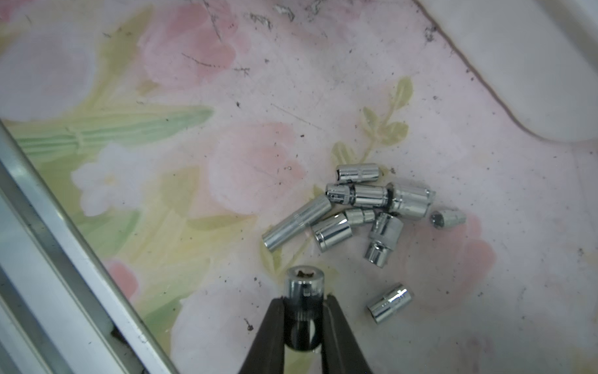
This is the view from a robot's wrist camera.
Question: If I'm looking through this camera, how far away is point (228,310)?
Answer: 13.6 cm

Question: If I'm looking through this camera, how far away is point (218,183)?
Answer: 14.5 cm

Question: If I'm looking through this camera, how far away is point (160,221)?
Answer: 14.0 cm

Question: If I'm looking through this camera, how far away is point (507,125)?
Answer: 16.5 cm

